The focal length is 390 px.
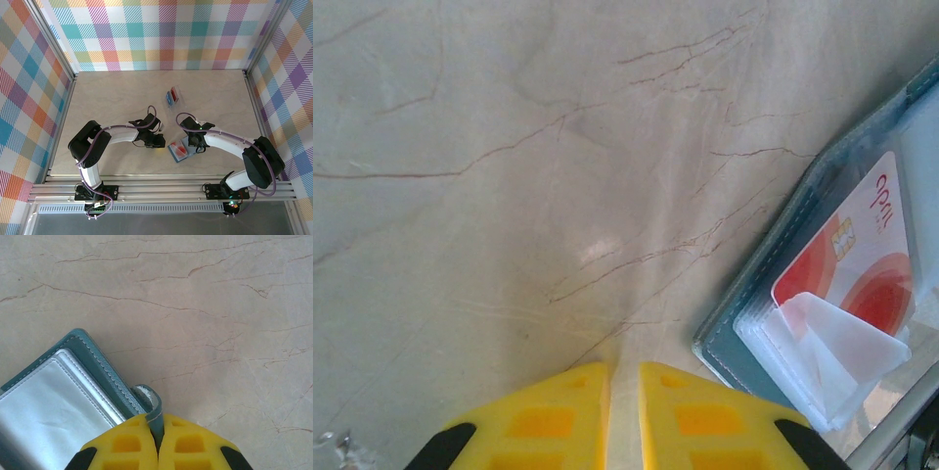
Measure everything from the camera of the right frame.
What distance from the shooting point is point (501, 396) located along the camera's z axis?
0.260 feet

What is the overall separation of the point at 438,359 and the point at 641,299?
4.6 centimetres

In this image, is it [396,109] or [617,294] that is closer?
[396,109]

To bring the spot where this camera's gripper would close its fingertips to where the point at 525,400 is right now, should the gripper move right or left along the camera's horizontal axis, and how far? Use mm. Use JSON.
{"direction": "left", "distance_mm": 19}

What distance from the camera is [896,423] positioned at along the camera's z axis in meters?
0.248

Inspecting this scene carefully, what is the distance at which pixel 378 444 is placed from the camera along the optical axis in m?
0.068

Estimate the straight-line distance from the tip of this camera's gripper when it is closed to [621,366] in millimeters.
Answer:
4

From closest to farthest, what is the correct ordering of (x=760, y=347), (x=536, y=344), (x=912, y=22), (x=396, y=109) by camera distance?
(x=396, y=109), (x=536, y=344), (x=760, y=347), (x=912, y=22)

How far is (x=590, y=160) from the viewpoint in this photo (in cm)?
7.5

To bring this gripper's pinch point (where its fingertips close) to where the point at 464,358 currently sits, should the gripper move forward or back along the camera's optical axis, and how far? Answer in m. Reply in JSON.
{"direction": "back", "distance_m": 0.020}

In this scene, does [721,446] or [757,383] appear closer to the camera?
[721,446]

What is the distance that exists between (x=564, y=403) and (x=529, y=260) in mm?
27

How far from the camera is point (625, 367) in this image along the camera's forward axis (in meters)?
0.096

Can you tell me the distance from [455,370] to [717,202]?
0.070 metres

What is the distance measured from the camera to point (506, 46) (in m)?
0.062

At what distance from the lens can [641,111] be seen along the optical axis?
0.258 feet

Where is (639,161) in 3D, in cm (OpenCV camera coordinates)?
(0.4, -1.6, 8.2)

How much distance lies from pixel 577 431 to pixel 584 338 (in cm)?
2.7

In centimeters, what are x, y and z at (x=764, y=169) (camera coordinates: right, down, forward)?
(3.9, -1.8, 10.4)

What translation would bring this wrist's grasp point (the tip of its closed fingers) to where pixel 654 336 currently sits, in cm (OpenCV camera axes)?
(0.8, -0.9, 0.6)

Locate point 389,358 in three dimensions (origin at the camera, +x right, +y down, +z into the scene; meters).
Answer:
(-0.040, 0.021, 0.065)

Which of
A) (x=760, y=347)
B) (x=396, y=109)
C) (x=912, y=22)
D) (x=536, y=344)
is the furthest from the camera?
(x=912, y=22)

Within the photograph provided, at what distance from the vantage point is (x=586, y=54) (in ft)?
0.227

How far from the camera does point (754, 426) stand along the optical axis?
6.1cm

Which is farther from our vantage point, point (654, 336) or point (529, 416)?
point (654, 336)

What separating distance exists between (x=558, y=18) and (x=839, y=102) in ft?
0.298

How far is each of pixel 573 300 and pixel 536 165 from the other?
30 millimetres
